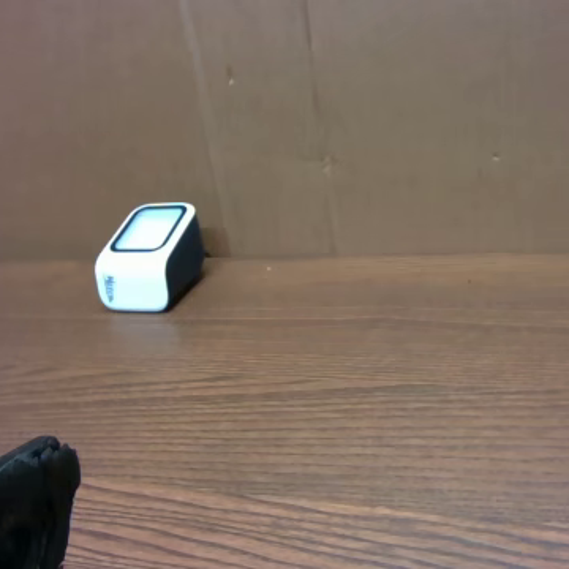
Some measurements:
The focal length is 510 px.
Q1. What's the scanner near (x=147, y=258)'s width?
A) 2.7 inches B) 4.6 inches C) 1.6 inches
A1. B) 4.6 inches

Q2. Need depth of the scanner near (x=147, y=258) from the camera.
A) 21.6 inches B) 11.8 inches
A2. A) 21.6 inches

